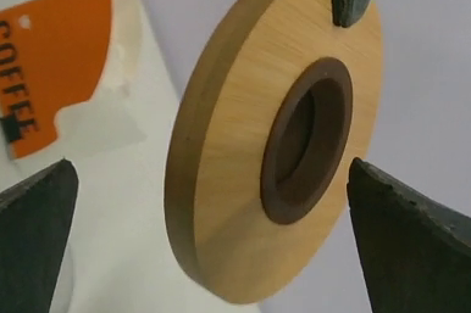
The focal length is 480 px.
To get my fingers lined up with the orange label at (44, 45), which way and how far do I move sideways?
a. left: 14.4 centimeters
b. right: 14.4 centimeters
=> a
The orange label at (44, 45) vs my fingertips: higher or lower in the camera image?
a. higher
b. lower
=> a
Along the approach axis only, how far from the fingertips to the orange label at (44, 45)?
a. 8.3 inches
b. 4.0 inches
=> a
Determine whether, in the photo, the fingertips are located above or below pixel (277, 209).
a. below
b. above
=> b
